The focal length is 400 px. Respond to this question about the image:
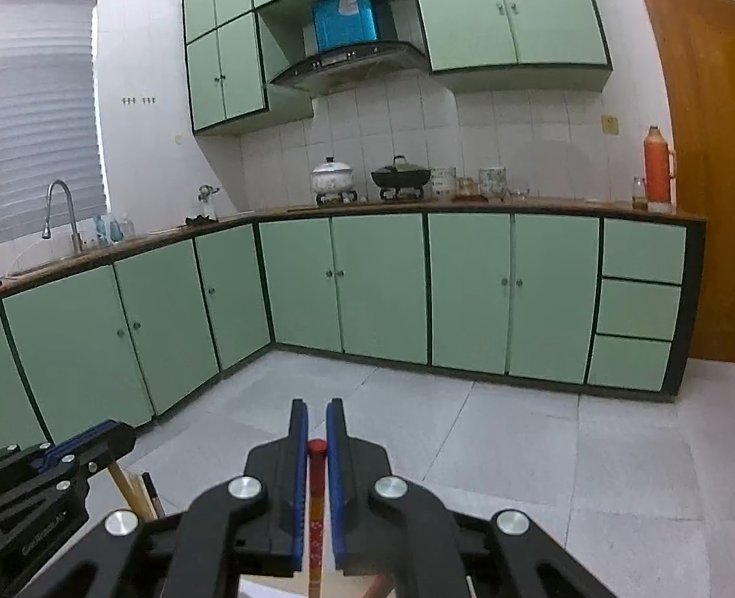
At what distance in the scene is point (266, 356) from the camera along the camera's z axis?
215.8 cm

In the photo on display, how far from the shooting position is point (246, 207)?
104.62 inches

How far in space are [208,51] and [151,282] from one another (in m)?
1.53

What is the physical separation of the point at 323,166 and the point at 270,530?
207.3 cm

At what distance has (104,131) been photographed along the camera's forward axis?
5.372 feet

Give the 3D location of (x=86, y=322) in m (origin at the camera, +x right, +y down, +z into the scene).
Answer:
(-1.033, 0.079, 1.187)

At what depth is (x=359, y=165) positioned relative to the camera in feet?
7.38

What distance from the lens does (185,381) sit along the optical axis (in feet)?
5.35

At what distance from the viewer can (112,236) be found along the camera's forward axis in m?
1.72

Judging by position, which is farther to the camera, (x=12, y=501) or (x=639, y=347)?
(x=639, y=347)

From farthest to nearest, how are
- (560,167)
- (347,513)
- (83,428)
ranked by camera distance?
1. (560,167)
2. (83,428)
3. (347,513)

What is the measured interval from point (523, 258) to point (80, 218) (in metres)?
2.08

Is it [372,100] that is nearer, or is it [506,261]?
[506,261]

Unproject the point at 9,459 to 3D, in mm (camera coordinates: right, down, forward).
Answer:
(-182, 83, 126)

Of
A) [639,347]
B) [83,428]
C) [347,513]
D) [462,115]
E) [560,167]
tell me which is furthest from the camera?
[462,115]

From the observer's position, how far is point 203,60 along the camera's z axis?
77.06 inches

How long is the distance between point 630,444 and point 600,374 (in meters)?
0.36

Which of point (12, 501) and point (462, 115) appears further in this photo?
point (462, 115)

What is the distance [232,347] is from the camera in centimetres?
192.4

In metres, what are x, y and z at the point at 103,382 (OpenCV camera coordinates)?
(-1.015, 0.320, 1.254)

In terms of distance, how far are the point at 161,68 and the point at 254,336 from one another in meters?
1.77

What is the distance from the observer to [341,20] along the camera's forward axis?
1682 mm

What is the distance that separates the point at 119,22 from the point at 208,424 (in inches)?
91.42
